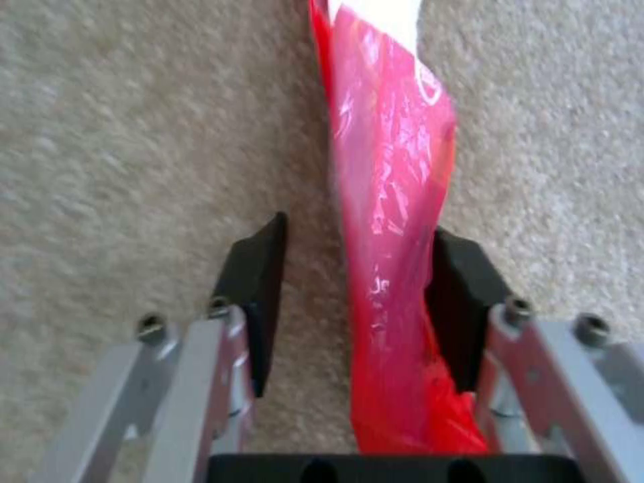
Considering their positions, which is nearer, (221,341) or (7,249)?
(221,341)

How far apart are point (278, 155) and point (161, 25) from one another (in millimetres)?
53

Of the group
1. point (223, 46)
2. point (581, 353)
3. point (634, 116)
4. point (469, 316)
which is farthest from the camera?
point (634, 116)

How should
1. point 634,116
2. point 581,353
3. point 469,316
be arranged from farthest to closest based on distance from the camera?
point 634,116
point 469,316
point 581,353

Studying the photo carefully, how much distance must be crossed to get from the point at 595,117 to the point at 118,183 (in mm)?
231

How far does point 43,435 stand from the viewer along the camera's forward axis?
9.7cm

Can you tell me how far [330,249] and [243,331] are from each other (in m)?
0.063

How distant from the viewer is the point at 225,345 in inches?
2.95

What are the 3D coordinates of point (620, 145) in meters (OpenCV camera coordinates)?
(0.167, -0.040, 0.180)

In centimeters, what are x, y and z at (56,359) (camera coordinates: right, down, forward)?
(-8.3, 2.8, 10.0)

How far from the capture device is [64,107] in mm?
104

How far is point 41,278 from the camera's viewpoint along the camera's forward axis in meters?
0.100

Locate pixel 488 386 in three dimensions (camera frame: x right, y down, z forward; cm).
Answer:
(4.5, 3.0, 8.7)

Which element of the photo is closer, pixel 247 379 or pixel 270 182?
pixel 247 379

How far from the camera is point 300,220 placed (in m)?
0.135

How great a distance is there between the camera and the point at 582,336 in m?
0.073

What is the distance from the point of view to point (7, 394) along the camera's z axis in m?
0.095

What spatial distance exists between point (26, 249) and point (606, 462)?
0.148 metres

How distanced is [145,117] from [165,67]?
0.60 inches

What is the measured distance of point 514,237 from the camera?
159mm

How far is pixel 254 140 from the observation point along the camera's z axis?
0.128 m
